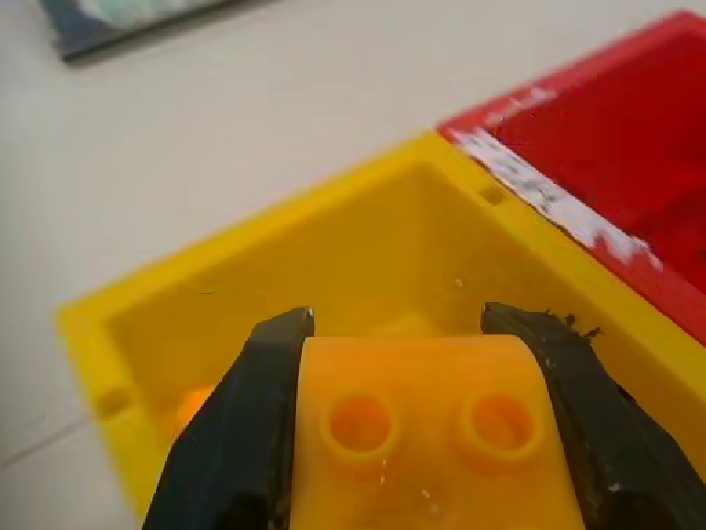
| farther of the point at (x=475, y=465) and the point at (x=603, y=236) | The point at (x=603, y=236). |
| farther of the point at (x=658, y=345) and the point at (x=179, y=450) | The point at (x=658, y=345). |
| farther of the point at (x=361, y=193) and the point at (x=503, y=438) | The point at (x=361, y=193). |
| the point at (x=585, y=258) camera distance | 14.3 cm. |
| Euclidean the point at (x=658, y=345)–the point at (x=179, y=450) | 11.1 cm. |
